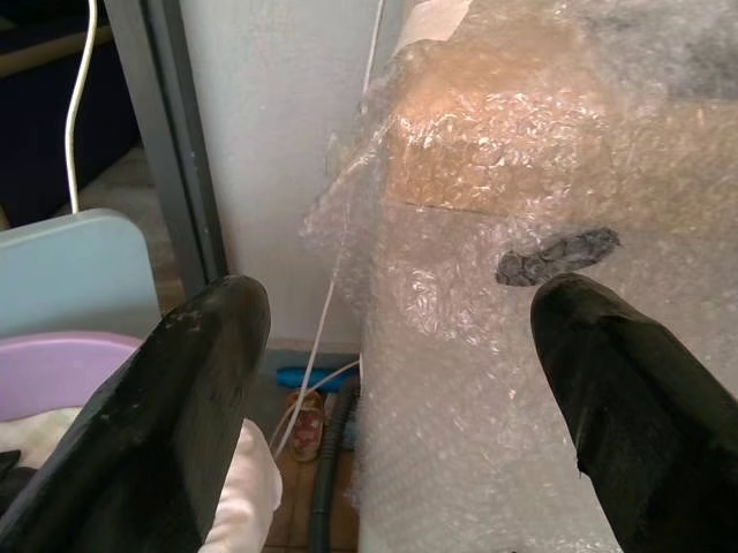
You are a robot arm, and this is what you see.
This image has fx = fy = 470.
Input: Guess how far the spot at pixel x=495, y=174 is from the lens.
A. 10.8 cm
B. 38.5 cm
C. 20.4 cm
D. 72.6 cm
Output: C. 20.4 cm
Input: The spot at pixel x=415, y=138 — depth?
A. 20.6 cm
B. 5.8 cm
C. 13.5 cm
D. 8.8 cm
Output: A. 20.6 cm
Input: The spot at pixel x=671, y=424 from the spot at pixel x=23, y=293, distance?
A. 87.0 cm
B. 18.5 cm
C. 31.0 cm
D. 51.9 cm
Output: D. 51.9 cm
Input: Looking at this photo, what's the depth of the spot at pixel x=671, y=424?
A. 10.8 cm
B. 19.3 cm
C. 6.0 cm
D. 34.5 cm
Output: C. 6.0 cm
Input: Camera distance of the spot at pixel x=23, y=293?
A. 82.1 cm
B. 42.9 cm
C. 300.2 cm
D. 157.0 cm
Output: B. 42.9 cm
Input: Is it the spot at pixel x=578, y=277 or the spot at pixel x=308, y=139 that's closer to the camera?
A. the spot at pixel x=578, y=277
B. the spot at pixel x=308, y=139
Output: A. the spot at pixel x=578, y=277
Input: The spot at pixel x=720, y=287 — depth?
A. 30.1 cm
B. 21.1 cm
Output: B. 21.1 cm
